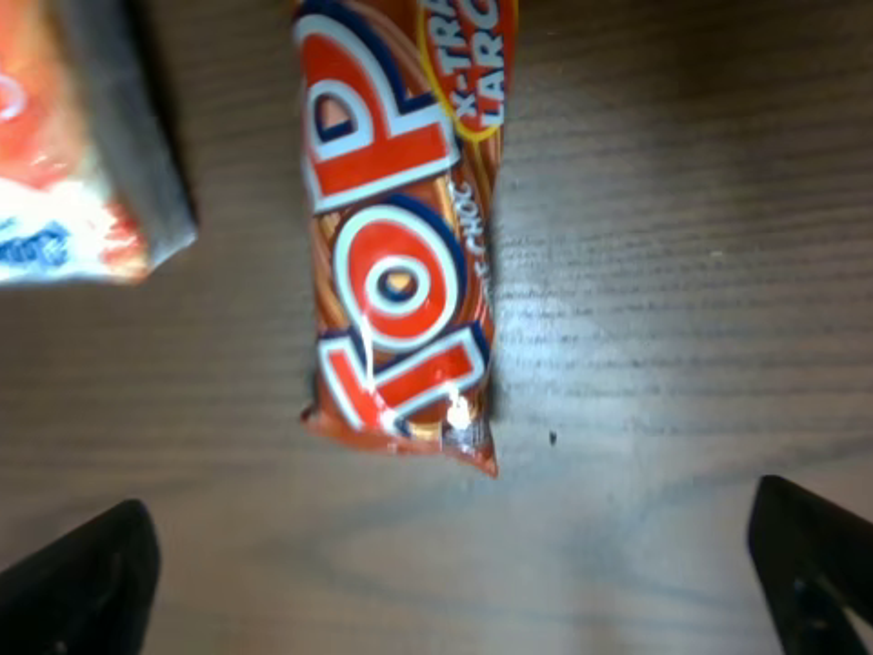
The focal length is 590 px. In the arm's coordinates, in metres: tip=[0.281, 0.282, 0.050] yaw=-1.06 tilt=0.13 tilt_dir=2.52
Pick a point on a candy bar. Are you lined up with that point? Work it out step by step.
Candy bar: at (401, 273)
Going straight down, the gripper lands at: (462, 397)
Gap right in the picture ≈ -0.012 m
Gap up in the picture ≈ 0.031 m
Picture right, in the arm's axes = (cos(yaw), sin(yaw)) = (cos(-1.06), sin(-1.06)) = (0.489, -0.872)
Picture up, in the arm's axes = (-sin(yaw), cos(yaw)) = (0.872, 0.489)
Move = gap right × picture right + gap up × picture up = -0.012 × (0.489, -0.872) + 0.031 × (0.872, 0.489) = (0.021, 0.026) m
New position = tip + move = (0.281, 0.282) + (0.021, 0.026) = (0.302, 0.308) m
Length of the move = √(0.021² + 0.026²) = 0.033 m
Lined up (within 0.02 m)? 0.033 ≥ 0.02, so no
